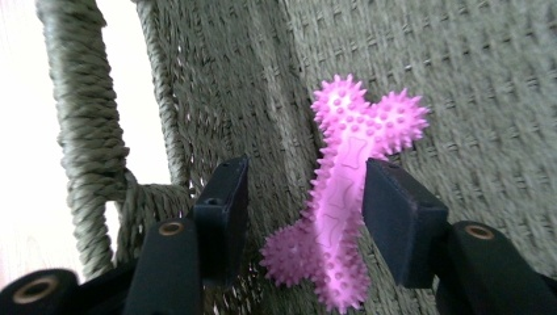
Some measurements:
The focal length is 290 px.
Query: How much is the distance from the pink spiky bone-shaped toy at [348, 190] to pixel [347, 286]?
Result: ~4.2 centimetres
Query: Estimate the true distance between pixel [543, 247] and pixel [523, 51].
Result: ~10.5 centimetres
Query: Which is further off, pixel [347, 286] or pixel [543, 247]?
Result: Pixel [543, 247]
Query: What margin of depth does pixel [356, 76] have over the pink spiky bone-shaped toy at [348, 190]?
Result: ~4.0 centimetres
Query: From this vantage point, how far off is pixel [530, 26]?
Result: ~15.5 centimetres
